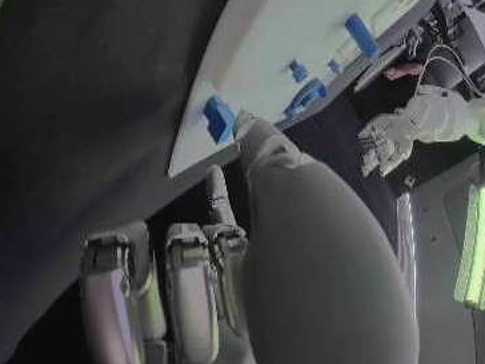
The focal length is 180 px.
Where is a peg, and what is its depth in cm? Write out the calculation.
Position in the image: (216, 115)
Edges: (206, 126), (234, 112)
Size in pixels = √((234 - 206)² + (126 - 112)²) = 31 px
True size ≈ 2.3 cm
Depth = focal length × true size / size in pixels = 180 × 2.3 / 31 = 13.4 cm
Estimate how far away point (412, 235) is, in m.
1.760
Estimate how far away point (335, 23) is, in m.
0.122
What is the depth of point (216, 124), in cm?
12.4
